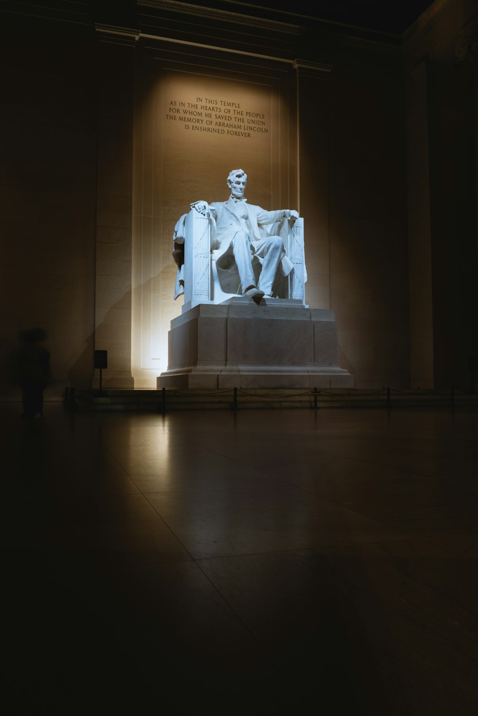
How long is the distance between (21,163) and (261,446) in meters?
10.8

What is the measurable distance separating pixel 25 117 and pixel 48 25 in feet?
7.18

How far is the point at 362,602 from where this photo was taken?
1121 mm

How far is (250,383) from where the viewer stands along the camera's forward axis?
30.2 ft

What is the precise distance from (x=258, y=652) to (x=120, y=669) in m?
0.22

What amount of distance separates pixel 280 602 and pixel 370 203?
14545 mm

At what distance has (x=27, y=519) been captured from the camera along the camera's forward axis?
5.89 feet

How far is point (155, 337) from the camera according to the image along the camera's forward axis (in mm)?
12820

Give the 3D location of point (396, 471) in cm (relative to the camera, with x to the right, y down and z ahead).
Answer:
(74, 54, 266)

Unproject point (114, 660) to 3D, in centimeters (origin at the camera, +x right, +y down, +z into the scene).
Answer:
(-20, 49, 90)

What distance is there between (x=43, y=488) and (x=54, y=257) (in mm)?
10760

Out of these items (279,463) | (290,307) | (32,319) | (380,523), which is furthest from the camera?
(32,319)

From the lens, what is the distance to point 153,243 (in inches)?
512

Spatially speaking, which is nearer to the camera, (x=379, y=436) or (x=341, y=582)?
(x=341, y=582)

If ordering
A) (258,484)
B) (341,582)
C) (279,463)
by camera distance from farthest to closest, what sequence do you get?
(279,463) > (258,484) > (341,582)

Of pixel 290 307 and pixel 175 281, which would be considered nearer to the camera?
pixel 290 307

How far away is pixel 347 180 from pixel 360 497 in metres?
13.5

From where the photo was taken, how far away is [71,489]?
2.23 metres

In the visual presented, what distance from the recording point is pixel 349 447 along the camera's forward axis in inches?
141

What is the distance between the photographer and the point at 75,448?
3.52 metres

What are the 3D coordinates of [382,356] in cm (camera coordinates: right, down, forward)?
(364, -5, 1427)

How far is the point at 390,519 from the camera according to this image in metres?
1.76
